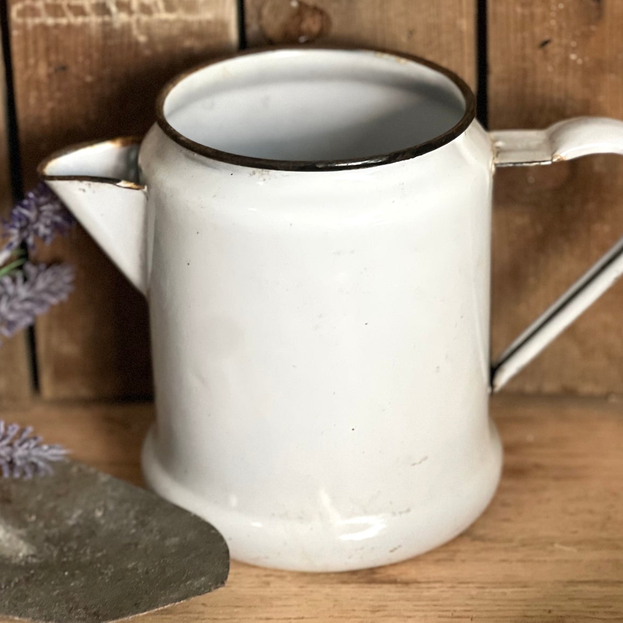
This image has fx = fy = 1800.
(1) distance from camera to the enamel pitcher handle? In cm, please. Reply in plain English.
Solution: Maybe 64.0 cm.
(2) Could you estimate how far the white enamel pitcher located at (327, 294) is from the camera? In cm, please. Reply in plain English.
Solution: I'd say 59.2 cm.
(3) how far apart pixel (387, 10) and the dark rim of pitcher located at (318, 165)
In cm, please. Reply in plain English.
Solution: About 11.9 cm.
(4) camera to pixel (170, 463) distance pls
In cm, please. Reply in plain English.
Solution: About 65.1 cm.
(5) The dark rim of pitcher located at (318, 165) nearer to the lens than the purple lavender sprig located at (11, 305)? Return a boolean.
Solution: True
(6) Let me know the depth of pixel (303, 91). In cm, please. Reply in plain English.
Solution: Depth: 66.2 cm.
